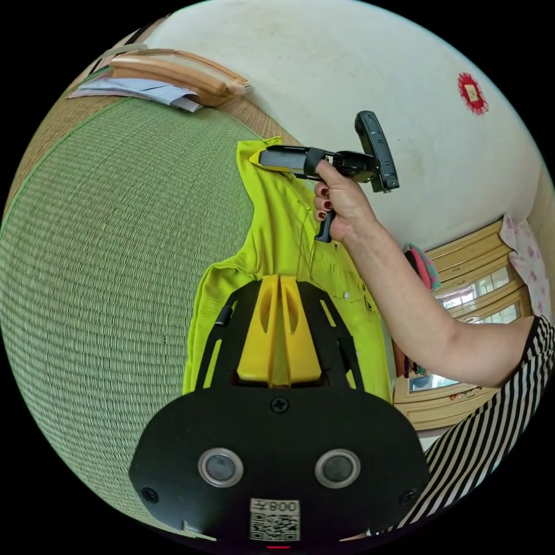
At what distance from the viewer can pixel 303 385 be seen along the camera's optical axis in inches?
2.42

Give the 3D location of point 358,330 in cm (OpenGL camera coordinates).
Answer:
(19.2, -11.7, -36.2)

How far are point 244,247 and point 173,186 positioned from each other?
107 mm

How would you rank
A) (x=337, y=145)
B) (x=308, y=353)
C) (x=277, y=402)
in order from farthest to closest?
(x=337, y=145), (x=308, y=353), (x=277, y=402)

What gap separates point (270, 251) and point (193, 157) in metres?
0.17

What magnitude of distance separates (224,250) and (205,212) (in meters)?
0.05

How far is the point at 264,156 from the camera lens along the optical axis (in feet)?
0.69

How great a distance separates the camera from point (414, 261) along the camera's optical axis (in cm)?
104.4

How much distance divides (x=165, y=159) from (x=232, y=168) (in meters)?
0.10

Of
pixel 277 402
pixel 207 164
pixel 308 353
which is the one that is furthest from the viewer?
pixel 207 164

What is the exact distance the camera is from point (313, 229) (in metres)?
0.29

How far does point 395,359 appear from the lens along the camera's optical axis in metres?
0.68

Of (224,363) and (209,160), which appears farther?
(209,160)

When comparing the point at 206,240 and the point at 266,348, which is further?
the point at 206,240

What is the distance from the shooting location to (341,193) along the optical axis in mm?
178

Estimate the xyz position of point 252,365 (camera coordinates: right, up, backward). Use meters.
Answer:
(-0.012, -0.035, -0.065)

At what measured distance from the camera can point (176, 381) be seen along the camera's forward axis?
0.310 ft

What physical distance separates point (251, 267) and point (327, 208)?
0.14 m

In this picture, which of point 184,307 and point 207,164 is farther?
point 207,164

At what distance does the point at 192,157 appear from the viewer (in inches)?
6.24

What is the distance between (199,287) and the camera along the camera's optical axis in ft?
0.43

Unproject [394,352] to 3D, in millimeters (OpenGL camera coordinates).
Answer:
(610, -368, -690)

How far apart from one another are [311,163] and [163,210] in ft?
0.61
